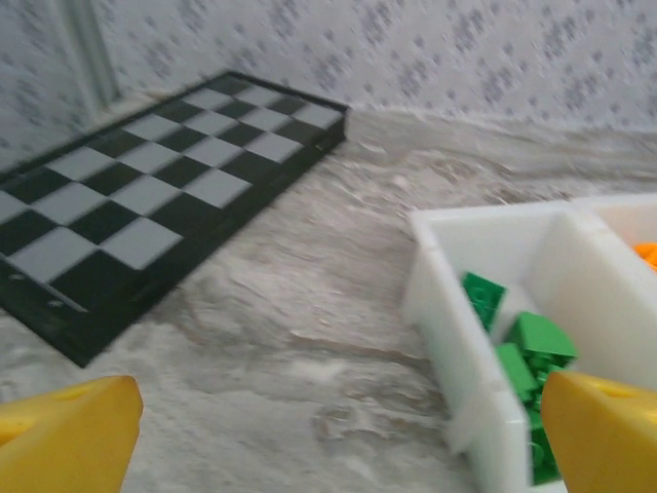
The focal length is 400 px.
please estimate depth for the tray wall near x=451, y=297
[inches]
8.5 in
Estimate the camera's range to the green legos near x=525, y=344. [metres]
0.253 m
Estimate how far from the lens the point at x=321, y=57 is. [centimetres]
53.2 cm
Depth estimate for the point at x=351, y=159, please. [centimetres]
45.4 cm
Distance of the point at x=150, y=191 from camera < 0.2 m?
no
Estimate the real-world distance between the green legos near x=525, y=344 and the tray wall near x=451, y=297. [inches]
3.0 in
